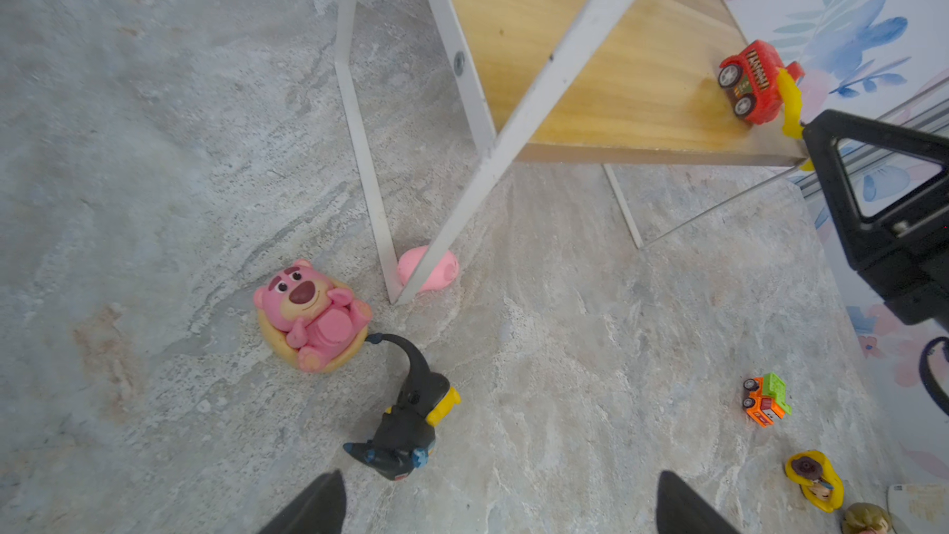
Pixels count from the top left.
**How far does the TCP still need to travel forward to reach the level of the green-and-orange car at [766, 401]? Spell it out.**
Two hundred twenty-five millimetres

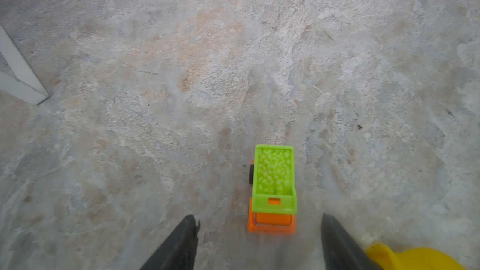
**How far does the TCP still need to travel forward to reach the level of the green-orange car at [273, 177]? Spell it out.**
Thirty millimetres

